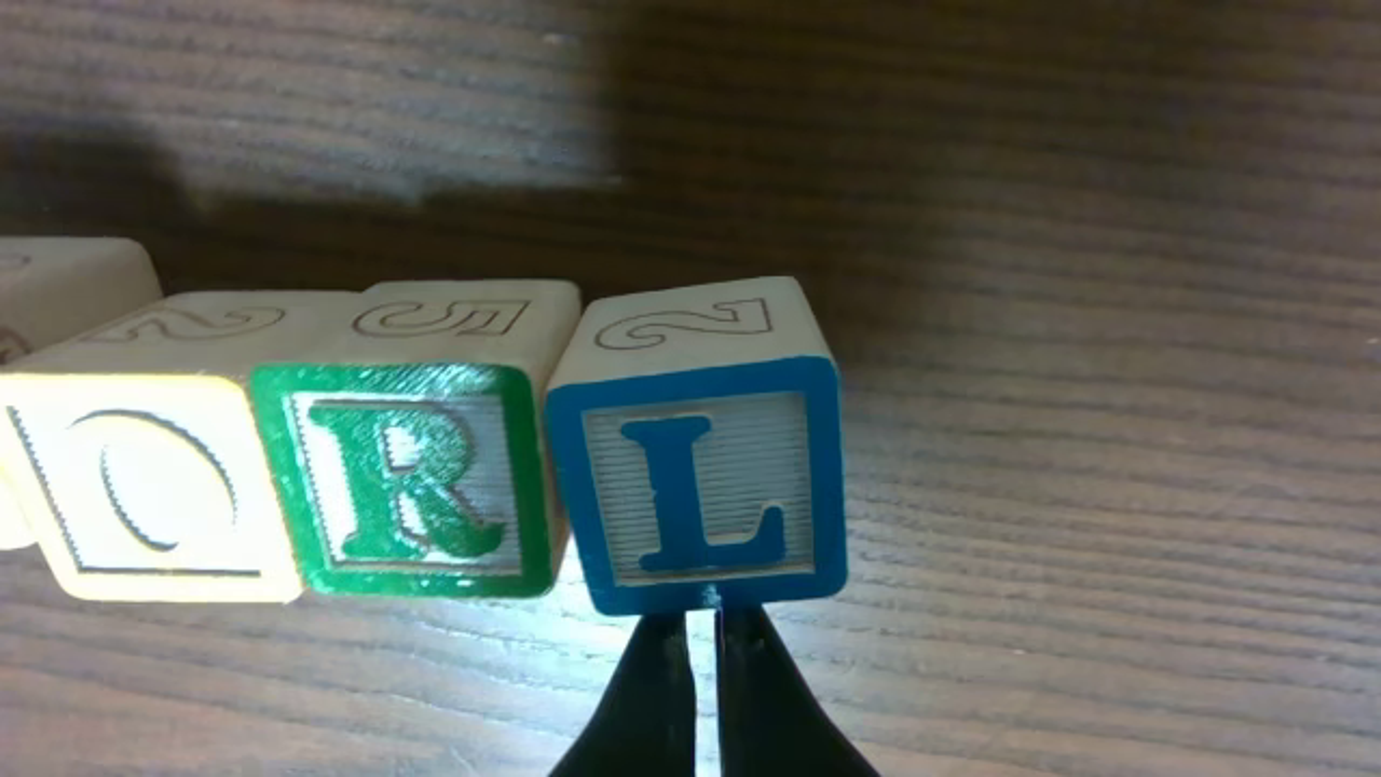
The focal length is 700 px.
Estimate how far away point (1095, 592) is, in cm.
11.7
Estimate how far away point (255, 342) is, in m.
0.079
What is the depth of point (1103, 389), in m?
0.102
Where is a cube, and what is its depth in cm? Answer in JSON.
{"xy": [693, 391], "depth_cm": 7.1}
